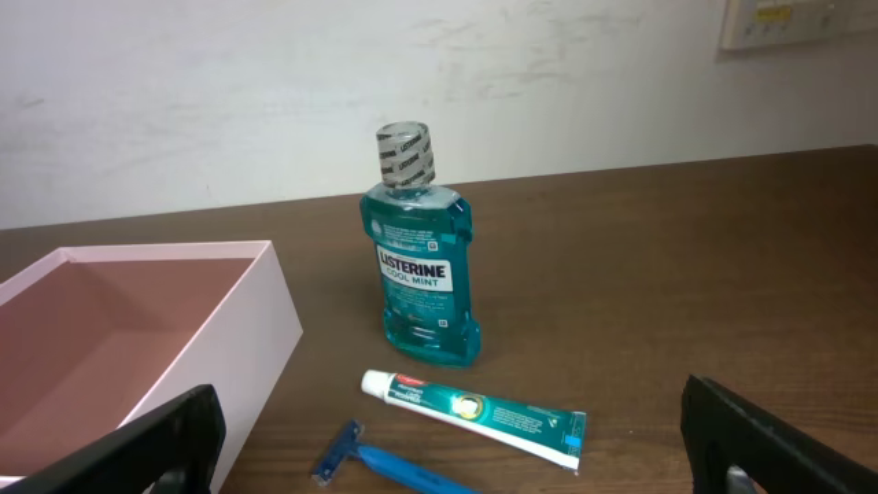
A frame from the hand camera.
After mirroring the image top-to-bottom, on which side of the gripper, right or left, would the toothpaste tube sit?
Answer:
right
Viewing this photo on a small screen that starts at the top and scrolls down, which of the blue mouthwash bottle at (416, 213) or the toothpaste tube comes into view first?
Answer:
the blue mouthwash bottle
